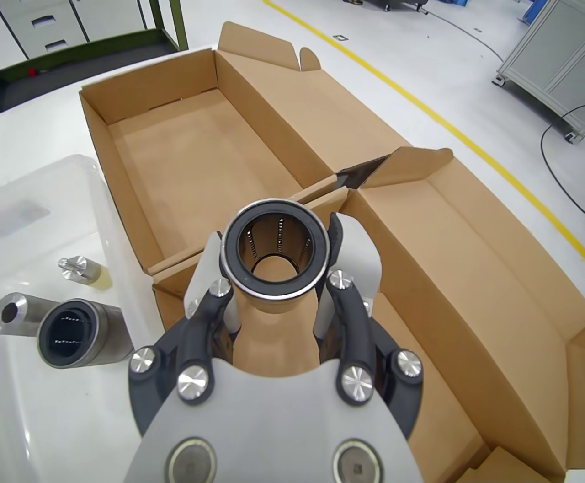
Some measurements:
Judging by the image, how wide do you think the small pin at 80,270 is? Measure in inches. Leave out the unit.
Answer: 1.0
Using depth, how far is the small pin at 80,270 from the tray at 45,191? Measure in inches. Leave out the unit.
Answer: 3.4
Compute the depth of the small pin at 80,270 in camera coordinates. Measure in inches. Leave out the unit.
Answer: 8.0
